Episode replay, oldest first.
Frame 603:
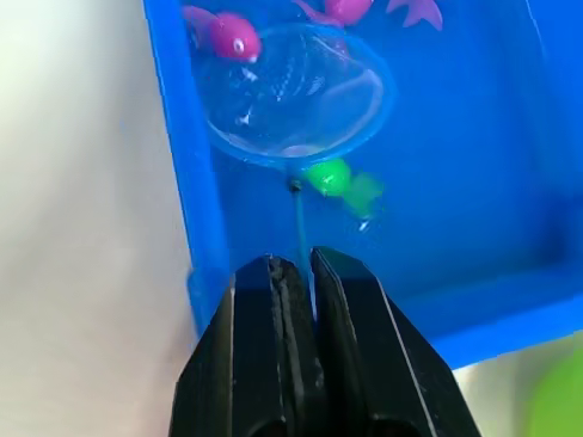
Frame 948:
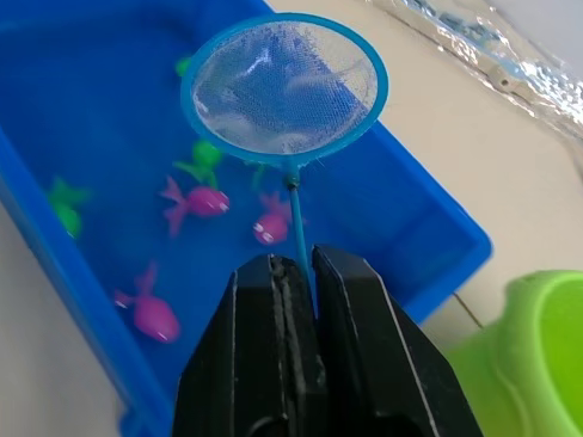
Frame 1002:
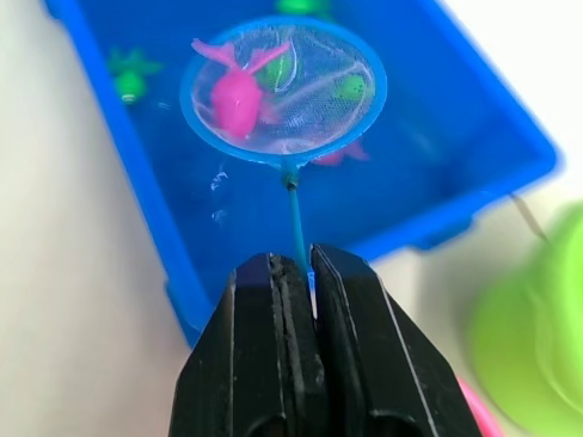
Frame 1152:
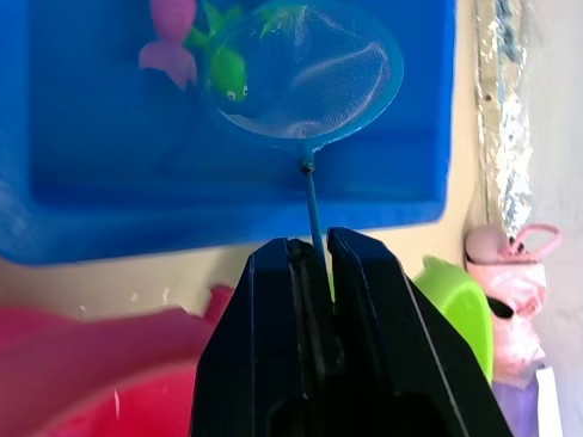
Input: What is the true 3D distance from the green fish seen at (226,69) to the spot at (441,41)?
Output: Estimated: 0.106 m.
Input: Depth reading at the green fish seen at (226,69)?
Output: Around 0.177 m.
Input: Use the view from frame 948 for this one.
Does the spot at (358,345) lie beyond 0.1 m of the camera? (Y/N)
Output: N
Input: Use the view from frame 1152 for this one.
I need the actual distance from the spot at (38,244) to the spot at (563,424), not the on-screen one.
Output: Straight line: 0.624 m.
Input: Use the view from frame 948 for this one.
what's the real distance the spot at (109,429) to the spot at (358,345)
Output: The distance is about 0.171 m.
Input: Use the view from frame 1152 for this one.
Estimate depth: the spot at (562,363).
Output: 0.536 m.
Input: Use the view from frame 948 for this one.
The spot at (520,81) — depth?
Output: The depth is 0.527 m.
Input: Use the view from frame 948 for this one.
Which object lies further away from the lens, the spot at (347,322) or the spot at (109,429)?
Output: That's the spot at (109,429).
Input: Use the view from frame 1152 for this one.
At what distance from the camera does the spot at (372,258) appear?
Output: Around 0.076 m.
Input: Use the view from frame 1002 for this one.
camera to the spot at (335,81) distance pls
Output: Roughly 0.174 m from the viewpoint.
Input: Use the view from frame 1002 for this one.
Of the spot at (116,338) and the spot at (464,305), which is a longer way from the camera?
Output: The spot at (464,305) sits farther back.
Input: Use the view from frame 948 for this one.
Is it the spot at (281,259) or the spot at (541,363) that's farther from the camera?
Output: The spot at (541,363), it's more distant.
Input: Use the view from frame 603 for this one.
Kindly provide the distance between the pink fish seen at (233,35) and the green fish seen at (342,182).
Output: That's roughly 0.071 m.
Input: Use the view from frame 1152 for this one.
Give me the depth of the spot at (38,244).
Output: Roughly 0.084 m from the viewpoint.
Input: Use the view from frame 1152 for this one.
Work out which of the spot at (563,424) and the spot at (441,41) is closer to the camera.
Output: Closer: the spot at (441,41)
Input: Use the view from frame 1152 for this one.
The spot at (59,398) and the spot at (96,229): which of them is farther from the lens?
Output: The spot at (96,229) is farther.
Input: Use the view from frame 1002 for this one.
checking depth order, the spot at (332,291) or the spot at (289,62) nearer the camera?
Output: The spot at (332,291), I think.
